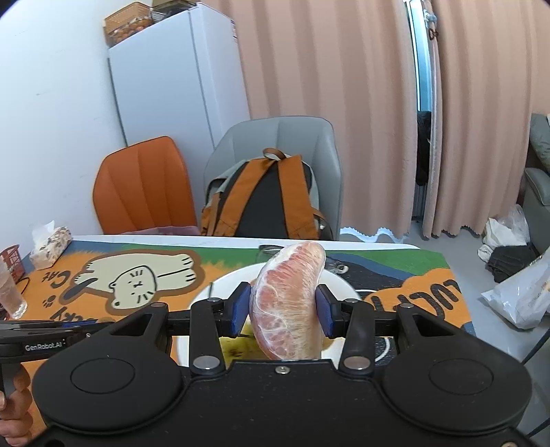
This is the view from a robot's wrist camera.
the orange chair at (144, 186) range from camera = 101 cm
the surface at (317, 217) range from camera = 65 cm
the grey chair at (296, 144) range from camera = 75 cm
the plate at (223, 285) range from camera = 32 cm
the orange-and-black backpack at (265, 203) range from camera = 67 cm
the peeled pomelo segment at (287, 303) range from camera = 12 cm
